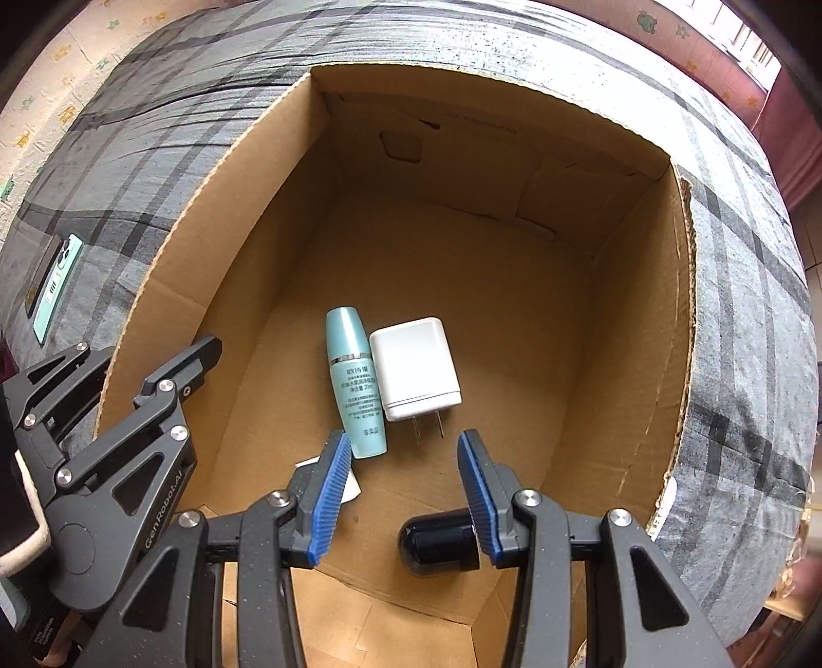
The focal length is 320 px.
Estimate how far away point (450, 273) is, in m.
0.206
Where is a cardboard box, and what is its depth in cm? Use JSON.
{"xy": [498, 209], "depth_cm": 20.3}
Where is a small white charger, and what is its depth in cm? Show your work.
Position in the image: (412, 355)
Opposite edges: (404, 322), (425, 414)
Apparent span = √((425 − 404)² + (414 − 322)²) = 94 px
Physical span ≈ 5.0 cm
Distance = focal length × physical span / apparent span = 320 × 5.0 / 94 = 17.0 cm
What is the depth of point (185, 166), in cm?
25.4
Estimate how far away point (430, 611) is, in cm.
16.1
